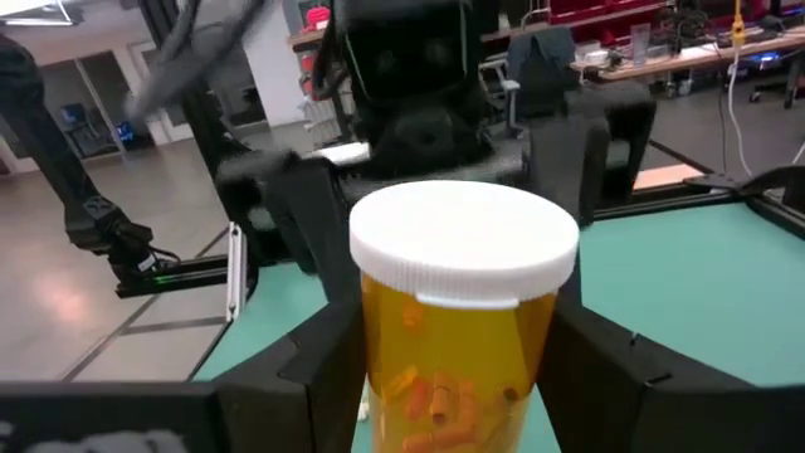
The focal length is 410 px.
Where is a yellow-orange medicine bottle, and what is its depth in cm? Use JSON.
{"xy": [462, 246], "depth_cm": 7.1}
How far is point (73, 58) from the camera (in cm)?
445.4
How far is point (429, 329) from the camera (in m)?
0.071
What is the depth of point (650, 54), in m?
2.145
